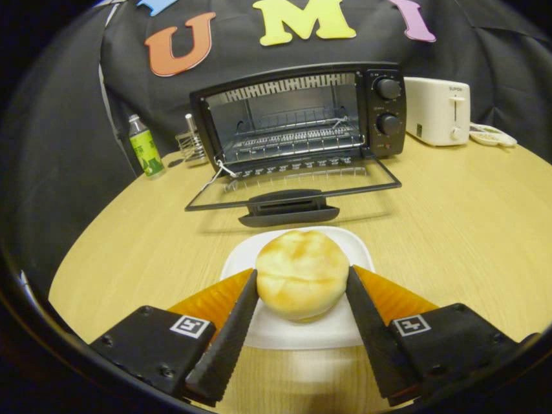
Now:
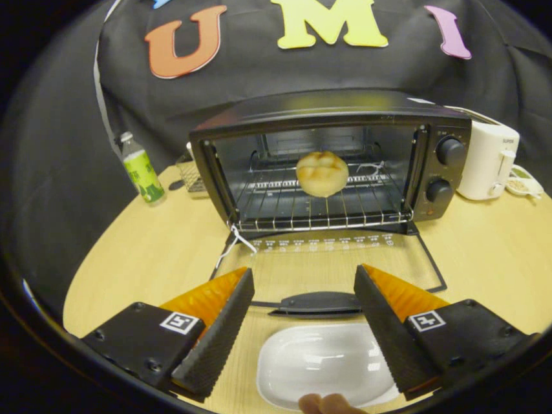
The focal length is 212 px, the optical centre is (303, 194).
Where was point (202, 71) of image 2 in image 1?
[197, 68]
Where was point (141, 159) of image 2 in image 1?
[146, 136]
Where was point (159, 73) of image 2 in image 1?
[158, 72]
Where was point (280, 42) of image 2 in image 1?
[262, 40]
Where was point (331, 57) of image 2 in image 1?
[307, 50]
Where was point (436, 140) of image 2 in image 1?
[371, 80]
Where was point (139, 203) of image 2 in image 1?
[140, 179]
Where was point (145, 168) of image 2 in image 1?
[148, 144]
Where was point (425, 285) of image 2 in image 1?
[390, 200]
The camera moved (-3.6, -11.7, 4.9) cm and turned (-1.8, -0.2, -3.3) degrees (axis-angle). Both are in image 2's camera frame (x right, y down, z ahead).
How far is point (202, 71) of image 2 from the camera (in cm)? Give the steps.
Same point in image 1: (197, 68)
Lens distortion: too large to triangulate
Estimated depth ~ 46.6 cm
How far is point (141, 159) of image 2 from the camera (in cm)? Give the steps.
Same point in image 1: (146, 136)
Lens distortion: too large to triangulate
Estimated depth ~ 34.8 cm
